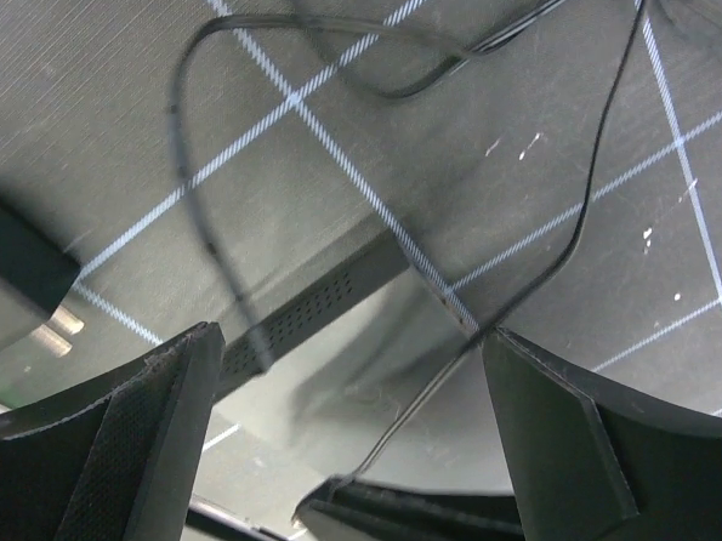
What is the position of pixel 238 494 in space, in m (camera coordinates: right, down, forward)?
(-0.069, 0.126, 0.265)

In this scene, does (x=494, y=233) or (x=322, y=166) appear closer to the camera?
(x=322, y=166)

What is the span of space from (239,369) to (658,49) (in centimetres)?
19.6

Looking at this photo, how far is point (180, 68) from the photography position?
14.5cm

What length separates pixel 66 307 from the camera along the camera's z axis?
18.4 cm

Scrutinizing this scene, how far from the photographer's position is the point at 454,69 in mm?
158

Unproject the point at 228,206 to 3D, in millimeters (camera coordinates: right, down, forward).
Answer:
(-48, -23, 172)

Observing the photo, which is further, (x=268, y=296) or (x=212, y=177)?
(x=268, y=296)

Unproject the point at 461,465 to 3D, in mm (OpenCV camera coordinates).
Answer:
(51, 99, 240)

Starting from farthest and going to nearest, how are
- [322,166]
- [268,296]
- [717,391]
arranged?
[717,391]
[268,296]
[322,166]

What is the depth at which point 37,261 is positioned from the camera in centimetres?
15.7

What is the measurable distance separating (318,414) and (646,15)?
190mm

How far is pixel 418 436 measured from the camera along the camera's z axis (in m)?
0.222

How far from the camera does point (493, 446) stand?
237mm

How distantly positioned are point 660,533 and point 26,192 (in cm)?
19.0

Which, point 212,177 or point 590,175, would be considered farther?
point 590,175

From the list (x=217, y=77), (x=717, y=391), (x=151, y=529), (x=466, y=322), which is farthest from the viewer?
(x=717, y=391)

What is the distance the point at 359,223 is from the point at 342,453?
0.109 metres

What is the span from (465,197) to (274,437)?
0.424 feet

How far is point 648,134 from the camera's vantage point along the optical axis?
182 mm

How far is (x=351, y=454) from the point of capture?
0.724 ft

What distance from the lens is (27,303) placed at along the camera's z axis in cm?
14.6

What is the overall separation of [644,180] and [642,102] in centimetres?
3.4
